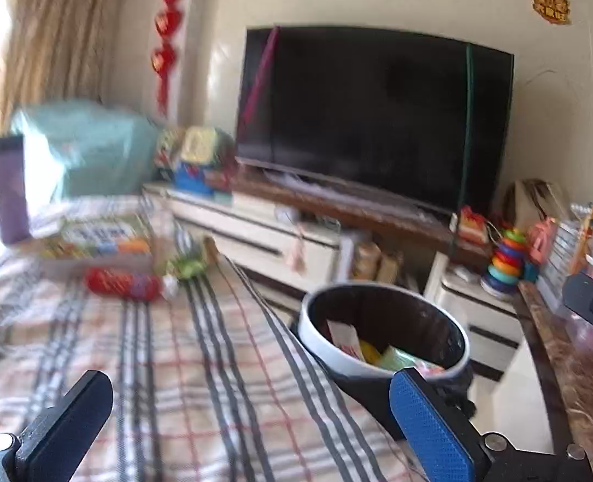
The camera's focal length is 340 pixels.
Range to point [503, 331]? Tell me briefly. I'd estimate 39.3 inches.
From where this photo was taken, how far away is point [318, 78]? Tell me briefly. Close to 53.8 inches.
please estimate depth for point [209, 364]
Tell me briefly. Its depth is about 11.0 inches.
